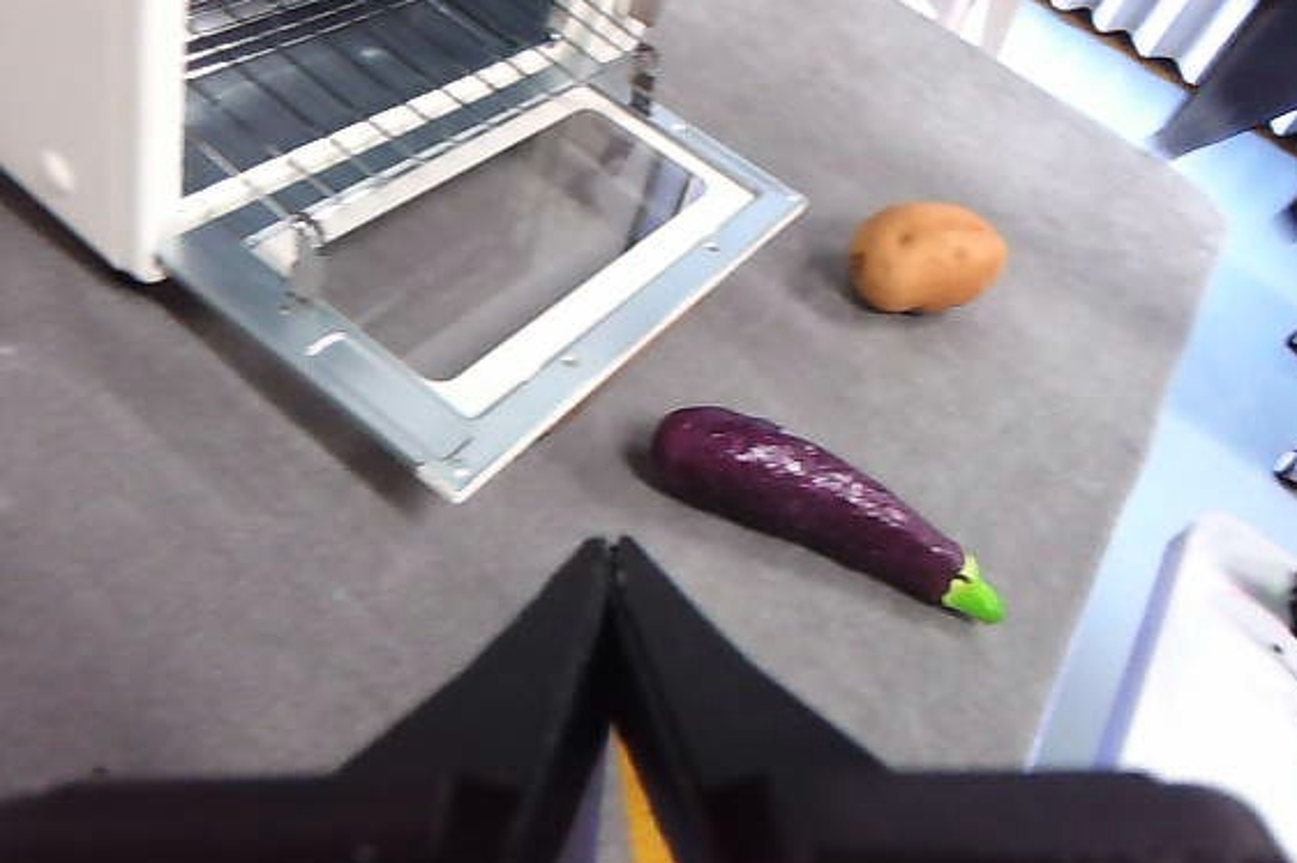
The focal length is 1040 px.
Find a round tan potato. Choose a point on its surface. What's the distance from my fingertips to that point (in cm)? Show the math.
Where the fingertips would meet: at (616, 613), depth ≈ 12.3 cm
Round tan potato: at (926, 257), depth ≈ 57.2 cm
Forward = object depth − fingertip depth = 57.2 − 12.3 = 44.9 cm
Right of the fingertips ≈ 17.3 cm
Down from the fingertips ≈ -8.6 cm
Straight-line distance = √(forward² + right² + down²) = √(44.9² + 17.3² + (-8.6)²) = 48.9 cm
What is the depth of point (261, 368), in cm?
44.2
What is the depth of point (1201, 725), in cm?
46.7
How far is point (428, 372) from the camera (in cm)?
46.8
